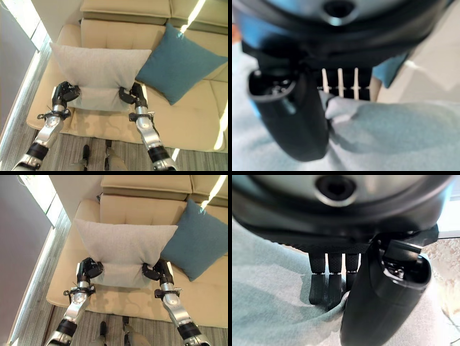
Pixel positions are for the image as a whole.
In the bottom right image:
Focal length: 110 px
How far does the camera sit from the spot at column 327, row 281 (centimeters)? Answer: 13 cm.
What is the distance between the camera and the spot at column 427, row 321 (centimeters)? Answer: 16 cm.
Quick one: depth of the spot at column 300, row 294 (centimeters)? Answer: 13 cm.
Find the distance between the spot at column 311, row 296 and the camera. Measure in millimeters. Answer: 118 mm.
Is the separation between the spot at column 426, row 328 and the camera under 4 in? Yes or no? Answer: No.
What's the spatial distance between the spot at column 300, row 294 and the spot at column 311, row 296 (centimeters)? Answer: 2 cm.
